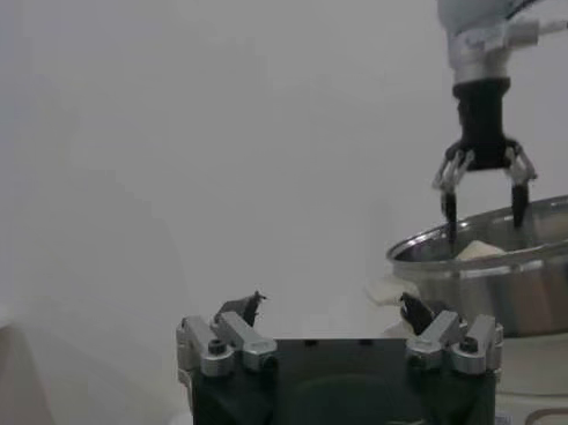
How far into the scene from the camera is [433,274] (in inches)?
13.30

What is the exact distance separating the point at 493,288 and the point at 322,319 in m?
0.459

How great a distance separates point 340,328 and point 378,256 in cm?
15.7

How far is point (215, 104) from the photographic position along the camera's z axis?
69.2cm

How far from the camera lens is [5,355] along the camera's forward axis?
668mm

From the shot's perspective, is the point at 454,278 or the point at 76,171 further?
the point at 76,171

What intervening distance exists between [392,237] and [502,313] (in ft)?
1.454

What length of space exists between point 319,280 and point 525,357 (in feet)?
1.462

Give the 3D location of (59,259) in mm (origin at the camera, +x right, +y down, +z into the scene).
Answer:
(-379, 80, 671)

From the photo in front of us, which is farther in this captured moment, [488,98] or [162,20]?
[162,20]

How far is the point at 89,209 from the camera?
673mm

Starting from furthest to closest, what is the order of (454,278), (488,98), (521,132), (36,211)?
(521,132), (36,211), (488,98), (454,278)

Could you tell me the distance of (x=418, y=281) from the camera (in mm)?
356

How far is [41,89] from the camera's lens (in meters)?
0.657

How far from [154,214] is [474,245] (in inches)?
20.47

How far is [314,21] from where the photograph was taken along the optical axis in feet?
2.330

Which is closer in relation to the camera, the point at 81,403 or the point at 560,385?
the point at 560,385

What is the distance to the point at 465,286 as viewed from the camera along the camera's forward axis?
314 mm

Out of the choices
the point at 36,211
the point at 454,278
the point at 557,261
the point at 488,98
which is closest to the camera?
the point at 557,261

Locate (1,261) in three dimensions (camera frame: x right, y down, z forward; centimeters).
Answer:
(-46.6, 8.2, 66.1)

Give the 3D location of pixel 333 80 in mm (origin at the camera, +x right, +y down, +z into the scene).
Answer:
(96, -251, 718)

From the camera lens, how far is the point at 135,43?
0.671 meters

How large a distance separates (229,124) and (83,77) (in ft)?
0.822
